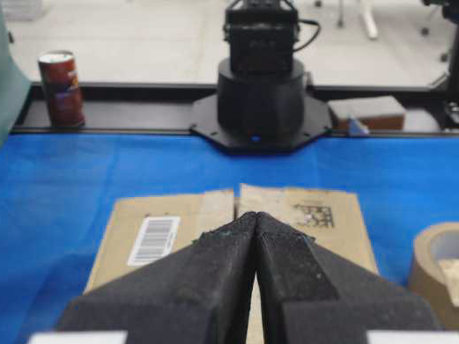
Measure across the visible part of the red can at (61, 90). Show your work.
True size ≈ 5.5 cm
Endpoints: (43, 94), (78, 87)
Size in pixels = √((78 - 43)² + (94 - 87)²) = 36 px
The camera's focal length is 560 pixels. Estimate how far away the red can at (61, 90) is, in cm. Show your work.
Distance = focal length · true size / size in pixels = 560 · 5.5 / 36 = 85.6 cm
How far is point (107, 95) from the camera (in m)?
0.992
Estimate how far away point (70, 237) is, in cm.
60.9
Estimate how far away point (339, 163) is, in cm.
74.3
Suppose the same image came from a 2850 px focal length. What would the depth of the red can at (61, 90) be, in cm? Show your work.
Distance = focal length · true size / size in pixels = 2850 · 5.5 / 36 = 435.4 cm
